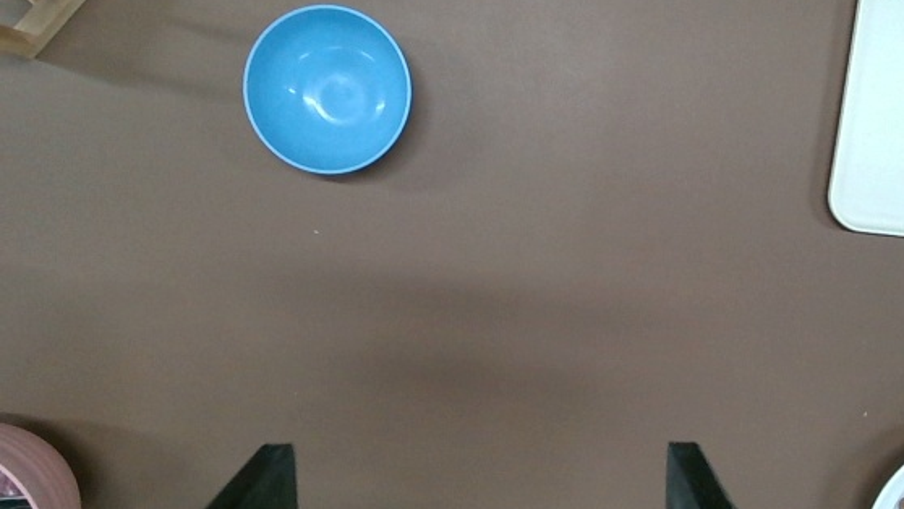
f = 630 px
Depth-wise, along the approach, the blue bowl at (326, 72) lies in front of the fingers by 38.7 centimeters.
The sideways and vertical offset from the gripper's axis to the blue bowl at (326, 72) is 16.0 centimeters to the left and 15.4 centimeters up.
